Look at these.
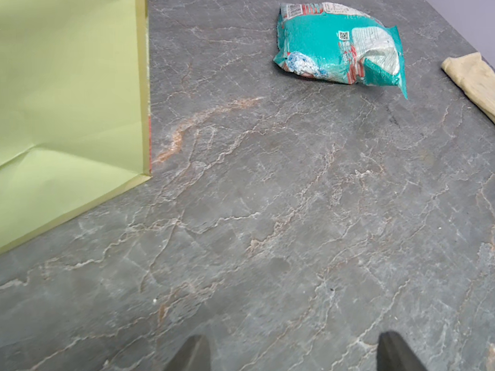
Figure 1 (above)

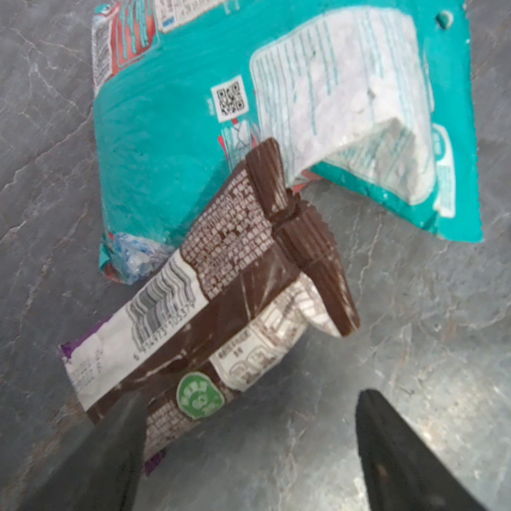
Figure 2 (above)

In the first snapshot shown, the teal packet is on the right.
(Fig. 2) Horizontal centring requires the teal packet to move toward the right.
